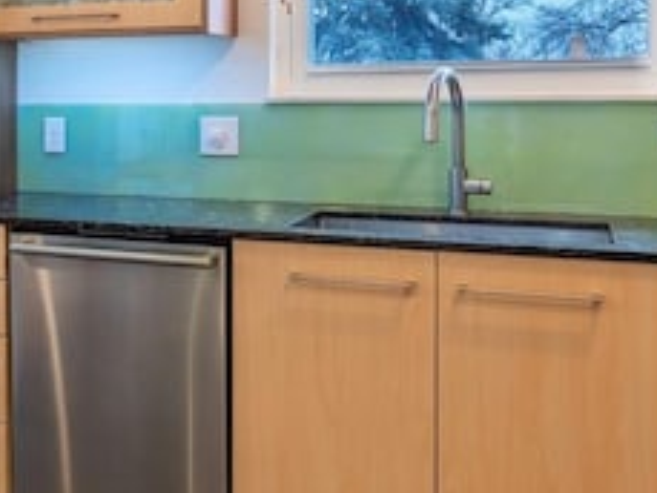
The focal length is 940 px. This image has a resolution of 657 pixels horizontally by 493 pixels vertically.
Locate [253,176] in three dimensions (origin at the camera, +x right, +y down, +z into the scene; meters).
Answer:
(-0.23, -0.21, 2.86)

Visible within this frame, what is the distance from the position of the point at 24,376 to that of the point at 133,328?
358mm

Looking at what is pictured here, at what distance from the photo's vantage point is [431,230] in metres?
2.62

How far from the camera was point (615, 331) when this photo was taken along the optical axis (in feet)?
7.03

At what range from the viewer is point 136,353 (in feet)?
7.80

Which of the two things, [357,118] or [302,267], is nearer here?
[302,267]

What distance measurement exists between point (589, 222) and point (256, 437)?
3.33ft

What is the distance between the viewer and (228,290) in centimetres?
231

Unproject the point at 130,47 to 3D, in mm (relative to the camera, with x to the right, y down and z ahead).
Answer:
(-619, -626, 2877)

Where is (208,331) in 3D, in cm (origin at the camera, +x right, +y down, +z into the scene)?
(-30, 20, 232)

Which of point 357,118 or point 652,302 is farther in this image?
point 357,118

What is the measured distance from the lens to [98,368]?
2.40m

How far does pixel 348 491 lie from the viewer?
2.31 meters

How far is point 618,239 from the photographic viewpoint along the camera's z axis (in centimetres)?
231

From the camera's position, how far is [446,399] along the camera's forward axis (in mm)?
2225

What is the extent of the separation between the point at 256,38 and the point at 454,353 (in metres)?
1.15

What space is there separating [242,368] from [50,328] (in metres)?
0.52

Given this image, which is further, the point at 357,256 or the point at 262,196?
the point at 262,196

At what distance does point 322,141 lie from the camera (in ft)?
9.22

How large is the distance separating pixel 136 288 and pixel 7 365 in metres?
0.45

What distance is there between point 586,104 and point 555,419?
899mm
